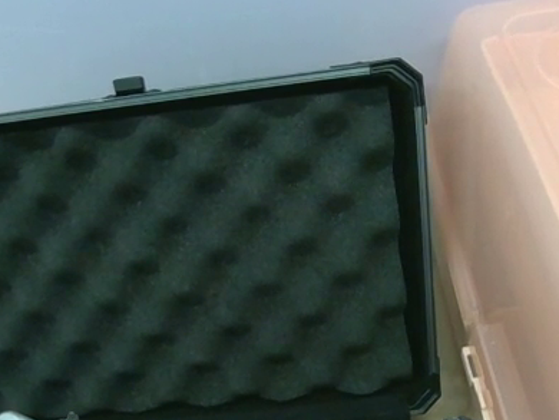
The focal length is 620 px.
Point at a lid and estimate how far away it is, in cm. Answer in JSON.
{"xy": [165, 241], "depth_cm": 38.3}
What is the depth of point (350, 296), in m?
0.388
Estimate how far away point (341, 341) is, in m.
0.396
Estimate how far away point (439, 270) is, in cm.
39.8
